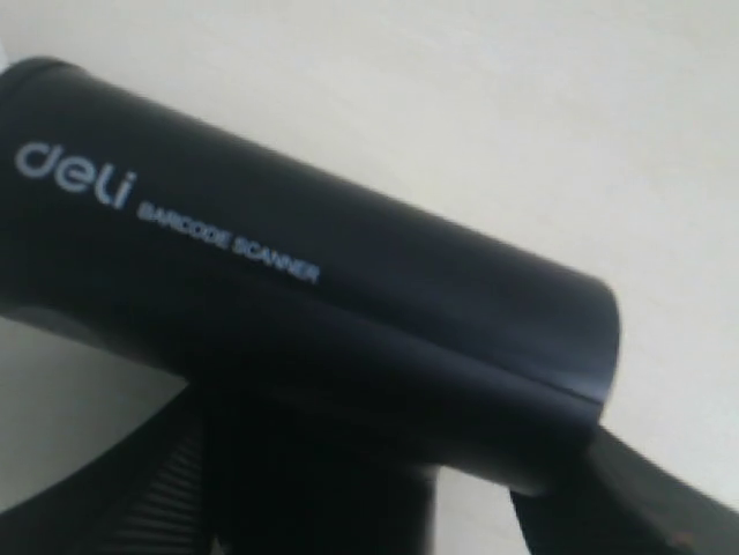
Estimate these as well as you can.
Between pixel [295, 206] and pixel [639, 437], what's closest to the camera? Pixel [295, 206].
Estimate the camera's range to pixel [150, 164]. 80mm.
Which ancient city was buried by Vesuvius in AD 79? Pompeii was buried when Mount Vesuvius erupted in AD 79.
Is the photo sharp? No, it's somewhat blurry and soft.
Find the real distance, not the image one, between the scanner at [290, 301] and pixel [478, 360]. 28mm.
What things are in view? A black barcode scanner, a pale surface and dark gripper fingers
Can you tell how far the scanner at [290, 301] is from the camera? 78mm.
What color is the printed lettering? White or light grey
